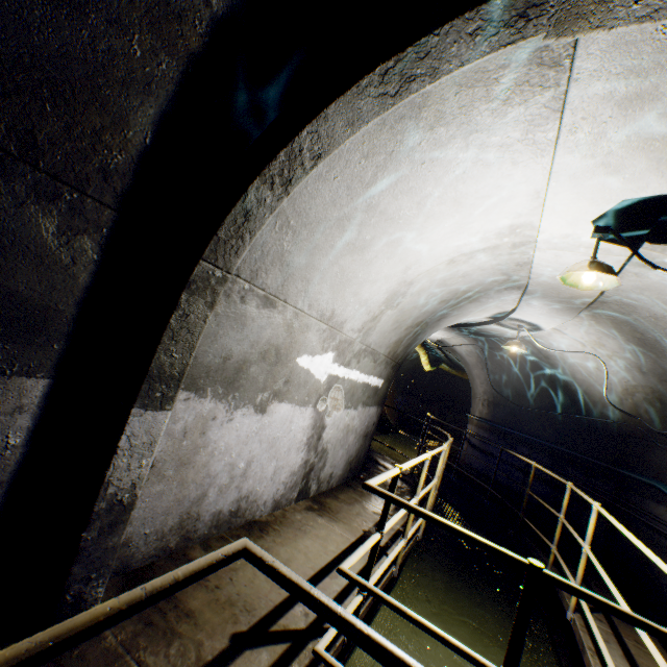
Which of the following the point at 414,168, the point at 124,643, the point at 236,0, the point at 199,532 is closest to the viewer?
the point at 236,0

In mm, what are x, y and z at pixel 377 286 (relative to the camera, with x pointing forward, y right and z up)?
(3934, 522, 559)

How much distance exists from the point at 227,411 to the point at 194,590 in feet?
4.17

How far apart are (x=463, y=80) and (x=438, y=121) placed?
270 mm

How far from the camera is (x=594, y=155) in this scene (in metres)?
2.28

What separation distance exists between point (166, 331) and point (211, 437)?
3.96 feet

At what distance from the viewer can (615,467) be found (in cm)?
602

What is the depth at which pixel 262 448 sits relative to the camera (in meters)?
3.40

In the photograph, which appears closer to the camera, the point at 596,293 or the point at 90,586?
the point at 90,586

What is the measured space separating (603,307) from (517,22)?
4614 mm

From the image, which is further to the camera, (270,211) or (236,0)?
(270,211)

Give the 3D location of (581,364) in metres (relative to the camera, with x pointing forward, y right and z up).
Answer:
(6.75, 5.01, -0.62)

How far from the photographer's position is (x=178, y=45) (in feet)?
4.71

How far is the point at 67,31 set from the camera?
4.05 feet

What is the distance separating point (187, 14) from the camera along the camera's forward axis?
4.51 feet

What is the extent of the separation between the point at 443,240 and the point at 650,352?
383 centimetres

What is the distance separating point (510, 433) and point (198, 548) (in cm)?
887

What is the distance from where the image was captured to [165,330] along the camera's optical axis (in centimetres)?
190

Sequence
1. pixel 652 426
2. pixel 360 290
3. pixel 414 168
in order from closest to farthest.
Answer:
pixel 414 168, pixel 360 290, pixel 652 426

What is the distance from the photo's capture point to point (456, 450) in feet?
54.3

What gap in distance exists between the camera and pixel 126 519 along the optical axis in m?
2.02

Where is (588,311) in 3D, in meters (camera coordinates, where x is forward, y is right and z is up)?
(5.16, 3.94, 0.35)

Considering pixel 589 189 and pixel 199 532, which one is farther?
pixel 199 532
